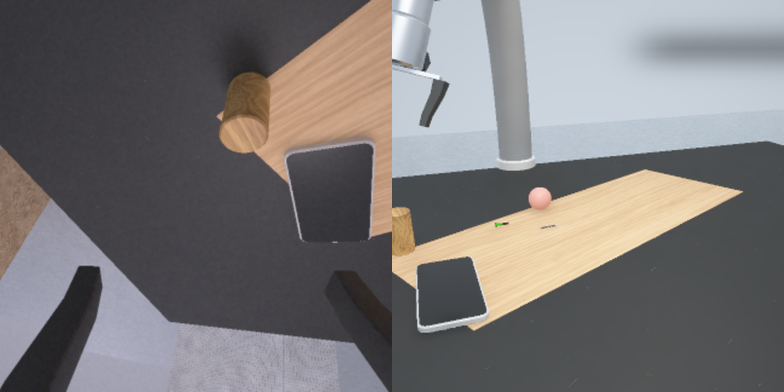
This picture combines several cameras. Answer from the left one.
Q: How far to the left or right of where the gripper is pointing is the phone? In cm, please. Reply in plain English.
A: 14.9 centimetres right to line up with the phone.
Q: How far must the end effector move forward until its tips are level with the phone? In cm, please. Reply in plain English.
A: Approximately 17.4 centimetres.
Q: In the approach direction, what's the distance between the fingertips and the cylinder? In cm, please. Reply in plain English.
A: 12.1 centimetres ahead.
